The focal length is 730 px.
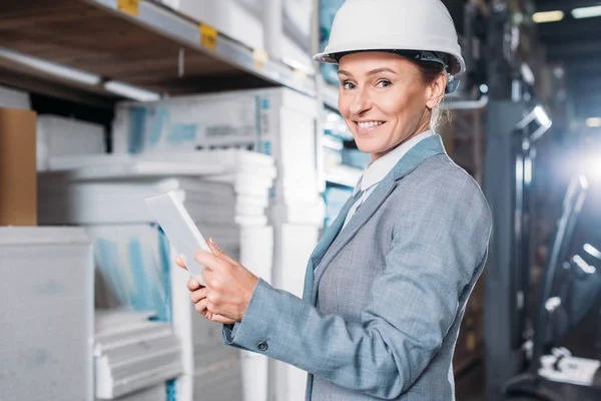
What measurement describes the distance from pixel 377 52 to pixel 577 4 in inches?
374

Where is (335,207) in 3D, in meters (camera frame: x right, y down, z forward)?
(0.16, 0.03, 3.43)

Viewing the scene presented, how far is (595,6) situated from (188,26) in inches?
359

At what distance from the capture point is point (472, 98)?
3.47 m

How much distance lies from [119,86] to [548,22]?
32.9 ft

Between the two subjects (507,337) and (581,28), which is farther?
(581,28)

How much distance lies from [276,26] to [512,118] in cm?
158

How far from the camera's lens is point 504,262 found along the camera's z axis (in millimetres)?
3674

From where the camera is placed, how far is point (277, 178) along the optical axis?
2.66 metres

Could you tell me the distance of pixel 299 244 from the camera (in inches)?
109

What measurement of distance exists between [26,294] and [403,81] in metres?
0.94

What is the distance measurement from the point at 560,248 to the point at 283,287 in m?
2.05

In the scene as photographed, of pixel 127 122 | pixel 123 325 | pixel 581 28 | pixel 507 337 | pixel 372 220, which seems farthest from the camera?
pixel 581 28

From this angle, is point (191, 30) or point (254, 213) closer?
point (191, 30)

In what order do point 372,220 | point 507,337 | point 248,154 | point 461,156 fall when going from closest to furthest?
point 372,220, point 248,154, point 507,337, point 461,156

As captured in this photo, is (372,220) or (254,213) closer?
(372,220)

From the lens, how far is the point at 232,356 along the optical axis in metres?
2.38

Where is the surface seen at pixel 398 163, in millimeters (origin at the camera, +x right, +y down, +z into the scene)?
(176, -66, 1312)

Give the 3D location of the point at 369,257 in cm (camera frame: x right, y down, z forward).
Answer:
(12, 10, 124)

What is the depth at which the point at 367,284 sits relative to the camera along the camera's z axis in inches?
48.8

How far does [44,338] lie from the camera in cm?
164

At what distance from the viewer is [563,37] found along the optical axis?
12320 mm

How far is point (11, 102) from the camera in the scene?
237 cm
